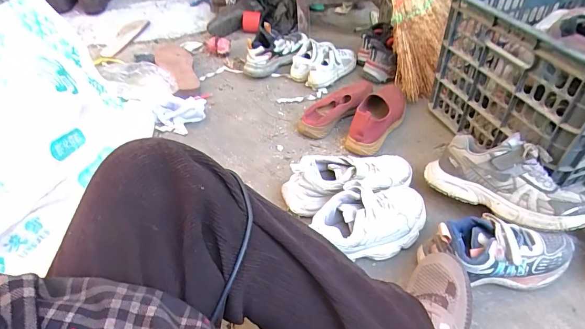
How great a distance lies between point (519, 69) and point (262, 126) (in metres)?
0.531

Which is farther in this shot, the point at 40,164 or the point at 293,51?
the point at 293,51

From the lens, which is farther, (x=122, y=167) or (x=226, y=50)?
(x=226, y=50)

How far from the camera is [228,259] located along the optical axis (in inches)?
13.26

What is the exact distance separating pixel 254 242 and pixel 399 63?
2.245 ft

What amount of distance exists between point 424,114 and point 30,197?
2.579 ft

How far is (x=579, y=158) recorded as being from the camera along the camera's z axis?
54.7 cm

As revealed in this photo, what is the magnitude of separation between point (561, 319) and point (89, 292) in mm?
579

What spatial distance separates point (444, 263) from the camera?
0.478 metres

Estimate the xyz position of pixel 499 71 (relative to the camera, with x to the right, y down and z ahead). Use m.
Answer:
(0.369, -0.166, 0.622)

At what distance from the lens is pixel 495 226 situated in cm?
51.6

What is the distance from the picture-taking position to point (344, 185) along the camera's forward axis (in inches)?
22.77

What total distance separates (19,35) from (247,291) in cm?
66.4

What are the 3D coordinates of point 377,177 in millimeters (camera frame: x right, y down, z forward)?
(152, 22, 628)

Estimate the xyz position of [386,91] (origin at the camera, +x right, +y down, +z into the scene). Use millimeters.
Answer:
(237, -185, 889)

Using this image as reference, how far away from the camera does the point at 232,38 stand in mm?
1220

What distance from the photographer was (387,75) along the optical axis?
0.931 m

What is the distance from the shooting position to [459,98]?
0.738 metres

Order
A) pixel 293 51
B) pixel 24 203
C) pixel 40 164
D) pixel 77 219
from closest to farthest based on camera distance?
pixel 77 219, pixel 24 203, pixel 40 164, pixel 293 51

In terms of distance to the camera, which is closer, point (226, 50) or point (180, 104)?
point (180, 104)

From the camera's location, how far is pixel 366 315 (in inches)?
13.94

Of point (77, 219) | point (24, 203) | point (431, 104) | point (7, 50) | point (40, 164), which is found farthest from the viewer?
point (431, 104)

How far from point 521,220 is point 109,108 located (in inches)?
31.99
